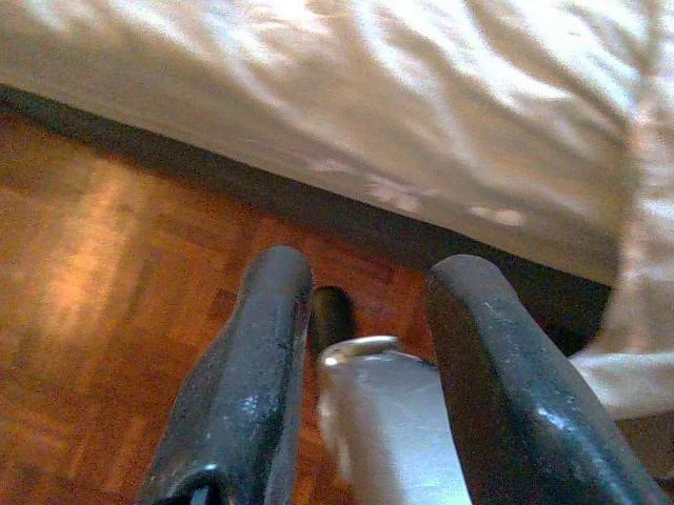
Operator: distance between the surface at x=157, y=330 and the surface at x=500, y=231?
Robot: Roughly 537 millimetres in a straight line.
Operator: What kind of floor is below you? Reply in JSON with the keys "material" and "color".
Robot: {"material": "wood parquet", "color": "reddish brown"}
Operator: What is the direct line distance between the floor at pixel x=106, y=264 and the surface at x=549, y=47?
Robot: Estimated: 650 millimetres.
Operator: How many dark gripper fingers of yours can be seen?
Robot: Two of my dark gripper fingers can be seen.
Operator: I'm checking: the floor at pixel x=106, y=264 further than 400 millimetres from the camera?
Robot: Yes.
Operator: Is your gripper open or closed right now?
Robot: My gripper is open, with a gap between its fingers.
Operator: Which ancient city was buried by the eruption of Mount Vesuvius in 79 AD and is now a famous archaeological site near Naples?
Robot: Pompeii was buried by that eruption of Mount Vesuvius.
